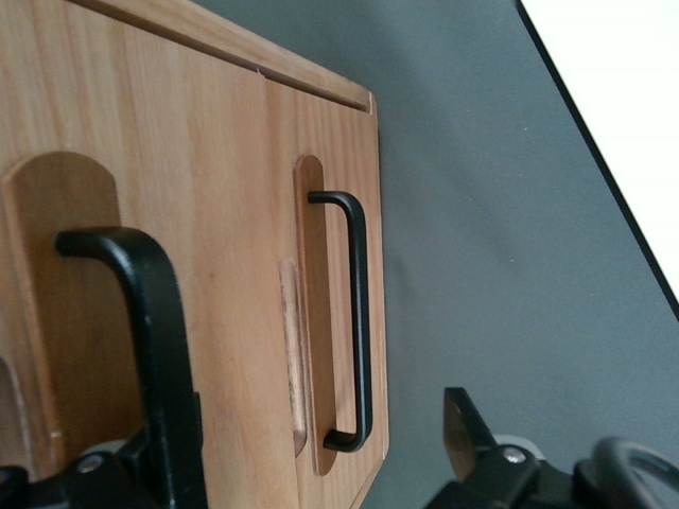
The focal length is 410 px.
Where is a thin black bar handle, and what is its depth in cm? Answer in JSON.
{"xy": [140, 264], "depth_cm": 10.4}
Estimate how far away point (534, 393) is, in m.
0.342
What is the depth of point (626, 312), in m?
0.302
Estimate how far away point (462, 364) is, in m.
0.365
